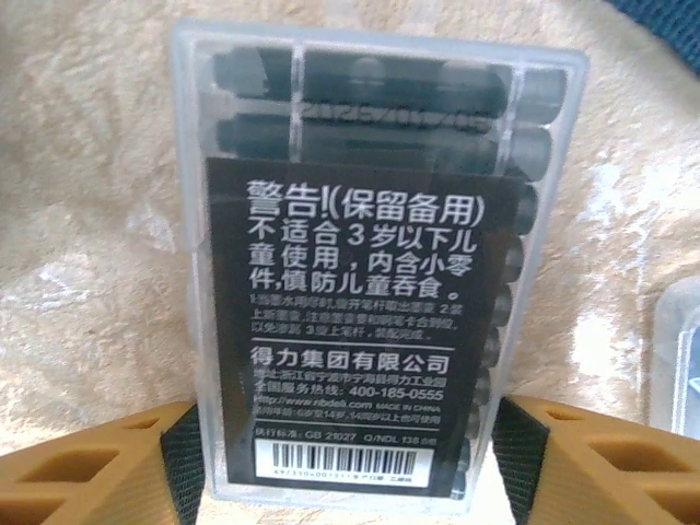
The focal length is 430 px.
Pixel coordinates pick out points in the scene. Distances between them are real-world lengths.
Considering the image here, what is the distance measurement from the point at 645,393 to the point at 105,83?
115 millimetres

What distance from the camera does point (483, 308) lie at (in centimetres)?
7.0

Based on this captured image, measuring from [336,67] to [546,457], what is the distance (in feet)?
0.236

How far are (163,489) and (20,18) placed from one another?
80 mm

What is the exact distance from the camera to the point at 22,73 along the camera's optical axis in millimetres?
66

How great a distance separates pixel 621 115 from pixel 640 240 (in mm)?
22

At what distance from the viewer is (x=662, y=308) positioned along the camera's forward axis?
7.8cm

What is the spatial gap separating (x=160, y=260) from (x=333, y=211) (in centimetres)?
3.7

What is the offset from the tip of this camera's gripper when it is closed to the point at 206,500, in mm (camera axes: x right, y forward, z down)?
(-35, 10, 25)

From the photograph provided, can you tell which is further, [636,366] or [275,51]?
[636,366]

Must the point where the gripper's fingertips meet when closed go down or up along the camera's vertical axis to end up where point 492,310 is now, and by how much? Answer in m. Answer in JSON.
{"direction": "up", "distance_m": 0.026}

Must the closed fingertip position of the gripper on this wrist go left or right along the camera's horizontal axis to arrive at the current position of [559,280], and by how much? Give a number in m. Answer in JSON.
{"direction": "right", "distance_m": 0.038}

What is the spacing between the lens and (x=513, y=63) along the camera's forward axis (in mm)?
57

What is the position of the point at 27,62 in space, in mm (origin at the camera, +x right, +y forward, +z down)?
(-49, 66, -31)

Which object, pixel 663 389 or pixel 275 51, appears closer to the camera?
pixel 275 51

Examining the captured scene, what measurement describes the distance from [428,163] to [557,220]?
28mm

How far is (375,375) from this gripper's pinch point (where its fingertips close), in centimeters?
2.4

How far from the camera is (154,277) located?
0.080 meters

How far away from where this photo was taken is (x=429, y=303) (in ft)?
0.227

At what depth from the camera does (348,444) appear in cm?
8.1

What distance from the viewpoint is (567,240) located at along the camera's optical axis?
74 mm

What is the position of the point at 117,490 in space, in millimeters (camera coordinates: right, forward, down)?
(-33, 61, 33)

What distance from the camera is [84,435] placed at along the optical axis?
74 millimetres

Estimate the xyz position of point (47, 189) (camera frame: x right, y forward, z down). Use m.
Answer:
(-0.052, 0.074, -0.012)
